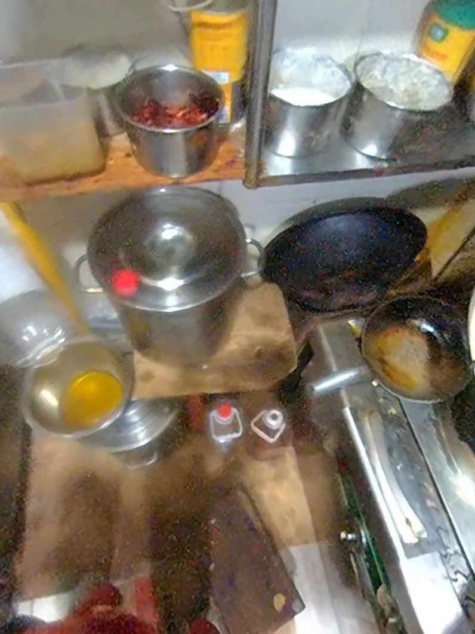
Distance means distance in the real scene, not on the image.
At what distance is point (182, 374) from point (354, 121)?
0.766m

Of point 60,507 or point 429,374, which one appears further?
point 60,507

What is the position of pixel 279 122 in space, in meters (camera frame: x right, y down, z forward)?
(0.079, -0.368, 0.730)

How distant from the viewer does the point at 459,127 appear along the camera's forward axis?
83.9cm

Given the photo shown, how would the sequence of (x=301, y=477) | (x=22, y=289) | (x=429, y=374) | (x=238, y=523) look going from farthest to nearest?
1. (x=301, y=477)
2. (x=238, y=523)
3. (x=22, y=289)
4. (x=429, y=374)

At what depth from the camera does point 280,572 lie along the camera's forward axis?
3.726 ft

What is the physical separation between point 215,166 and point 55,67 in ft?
1.015

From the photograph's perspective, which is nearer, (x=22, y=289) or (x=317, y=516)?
(x=22, y=289)

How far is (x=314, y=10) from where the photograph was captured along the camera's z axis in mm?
706

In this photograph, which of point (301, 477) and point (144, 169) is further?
point (301, 477)

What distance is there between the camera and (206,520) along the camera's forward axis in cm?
125.7

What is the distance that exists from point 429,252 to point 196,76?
995 millimetres

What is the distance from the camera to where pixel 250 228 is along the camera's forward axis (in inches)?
44.65

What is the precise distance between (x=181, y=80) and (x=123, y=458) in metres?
1.172

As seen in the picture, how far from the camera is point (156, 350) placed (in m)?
1.178

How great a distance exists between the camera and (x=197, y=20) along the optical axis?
0.609 meters

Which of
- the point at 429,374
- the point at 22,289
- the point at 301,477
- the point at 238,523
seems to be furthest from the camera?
the point at 301,477

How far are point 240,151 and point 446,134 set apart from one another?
486 millimetres

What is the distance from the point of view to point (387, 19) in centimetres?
74.8

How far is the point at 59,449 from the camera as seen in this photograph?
1.323 m

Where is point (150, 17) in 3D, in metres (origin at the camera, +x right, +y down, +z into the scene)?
(-0.152, -0.524, 0.675)

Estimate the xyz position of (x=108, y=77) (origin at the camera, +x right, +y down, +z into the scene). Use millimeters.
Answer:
(-248, -463, 746)

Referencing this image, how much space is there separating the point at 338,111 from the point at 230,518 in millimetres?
1172
